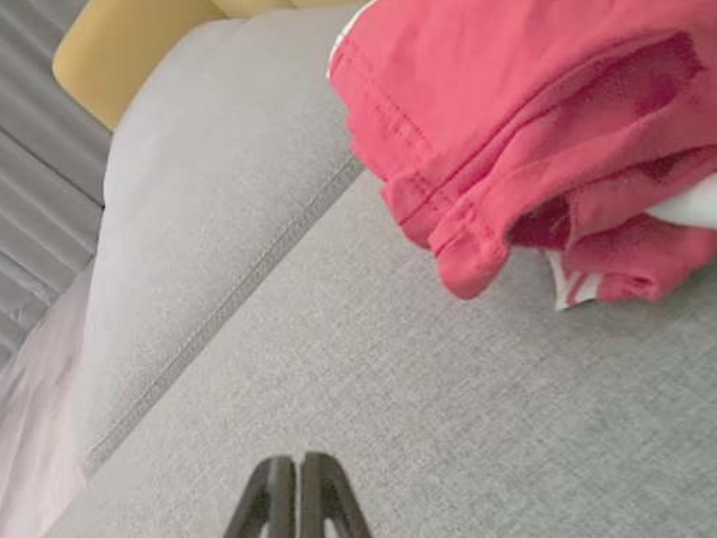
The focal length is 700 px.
Operator: Relative to the point at [31, 381], how far back does the point at [36, 305] sit? Measure in feet. Number only.
Robot: 2.8
Operator: I need to know which of the point at [24, 341] and the point at [259, 443] is farther from the camera.
Robot: point at [24, 341]
Operator: Of the point at [545, 41] and the point at [7, 385], which one is farther from the camera?
Robot: point at [7, 385]
Operator: At what distance from the camera does the point at [538, 7] appear? Measure in feet. Number only.
Robot: 0.6
Operator: Kindly provide the distance between the point at [24, 341] and the point at [545, 41]. Measure in feet. Number only.
Robot: 12.9
Operator: Tell me how far it is between the point at [36, 305] and the point at [259, 443]. Measure in feet. Number only.
Robot: 12.4
